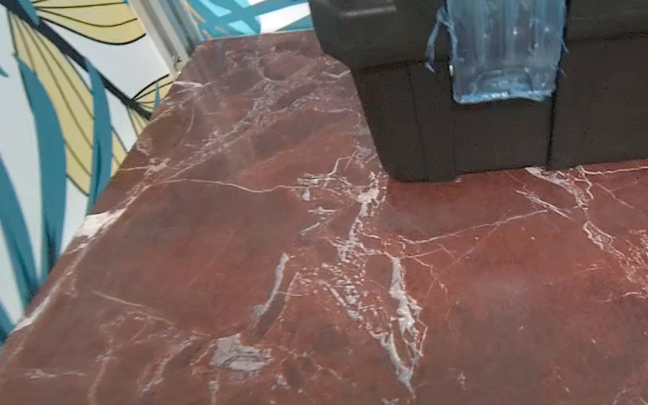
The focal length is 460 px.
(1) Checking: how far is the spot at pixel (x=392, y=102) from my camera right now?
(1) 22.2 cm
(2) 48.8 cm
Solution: (1)
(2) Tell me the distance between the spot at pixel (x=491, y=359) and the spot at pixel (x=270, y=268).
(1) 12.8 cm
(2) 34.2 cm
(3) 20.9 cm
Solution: (1)
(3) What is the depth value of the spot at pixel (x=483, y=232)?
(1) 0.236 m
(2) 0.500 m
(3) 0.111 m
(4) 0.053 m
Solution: (1)
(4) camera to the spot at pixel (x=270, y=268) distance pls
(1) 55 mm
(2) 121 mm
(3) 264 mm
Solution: (3)
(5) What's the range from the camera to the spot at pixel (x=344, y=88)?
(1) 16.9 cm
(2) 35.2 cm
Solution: (2)
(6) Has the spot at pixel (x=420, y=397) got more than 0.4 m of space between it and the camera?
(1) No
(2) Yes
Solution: (1)
